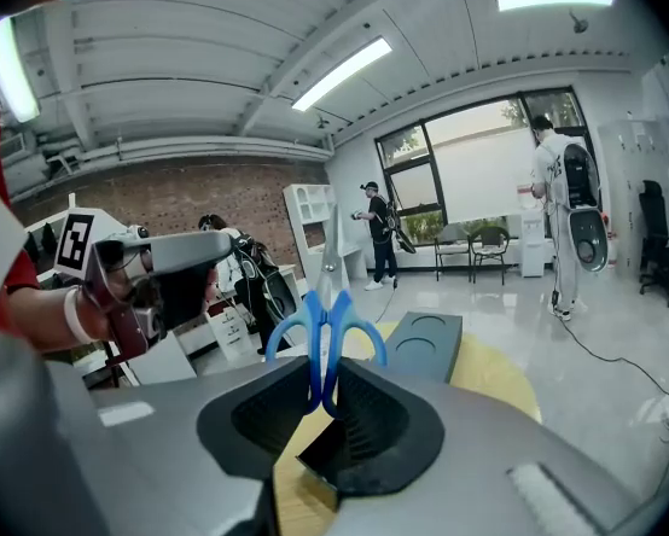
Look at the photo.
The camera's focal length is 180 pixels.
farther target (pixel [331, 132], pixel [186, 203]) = pixel [331, 132]
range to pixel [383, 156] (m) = 3.06
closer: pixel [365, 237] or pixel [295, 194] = pixel [295, 194]
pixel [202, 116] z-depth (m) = 1.49
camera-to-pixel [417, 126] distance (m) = 2.46
